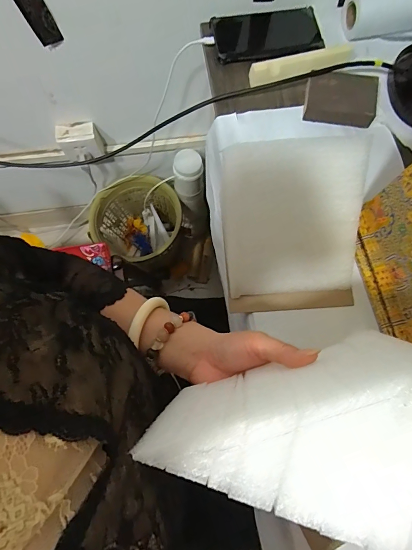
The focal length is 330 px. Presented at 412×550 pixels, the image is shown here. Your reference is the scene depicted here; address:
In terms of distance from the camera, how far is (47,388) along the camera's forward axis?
8.63 inches

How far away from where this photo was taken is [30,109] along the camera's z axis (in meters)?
0.694

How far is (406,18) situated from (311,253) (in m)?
0.400

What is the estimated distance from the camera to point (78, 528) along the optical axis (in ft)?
0.674

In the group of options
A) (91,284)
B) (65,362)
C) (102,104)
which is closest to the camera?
(65,362)

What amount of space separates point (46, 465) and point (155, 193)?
3.183 ft

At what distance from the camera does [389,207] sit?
37.5 centimetres

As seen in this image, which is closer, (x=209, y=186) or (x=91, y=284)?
(x=91, y=284)

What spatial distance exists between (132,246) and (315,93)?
77.4cm

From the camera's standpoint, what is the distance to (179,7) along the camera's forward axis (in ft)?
1.723

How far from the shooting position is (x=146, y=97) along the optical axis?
0.704 m

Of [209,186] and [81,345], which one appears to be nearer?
[81,345]

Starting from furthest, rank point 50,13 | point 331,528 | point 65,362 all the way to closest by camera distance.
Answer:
point 50,13 → point 65,362 → point 331,528

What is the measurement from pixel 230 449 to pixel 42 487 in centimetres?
10.9

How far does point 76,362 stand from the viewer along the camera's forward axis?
0.245 meters

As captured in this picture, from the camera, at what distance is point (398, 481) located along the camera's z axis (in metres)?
0.177

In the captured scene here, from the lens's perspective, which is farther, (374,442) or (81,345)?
(81,345)

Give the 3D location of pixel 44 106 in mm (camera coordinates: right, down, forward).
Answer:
(-337, -350, 693)

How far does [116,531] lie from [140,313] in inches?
7.39

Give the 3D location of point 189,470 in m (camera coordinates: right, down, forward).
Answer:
(-0.009, 0.111, 0.189)

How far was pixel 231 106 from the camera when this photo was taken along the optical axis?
512mm

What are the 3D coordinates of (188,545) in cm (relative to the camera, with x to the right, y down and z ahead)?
(-2.7, 40.4, 49.9)

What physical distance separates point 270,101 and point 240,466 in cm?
50.3
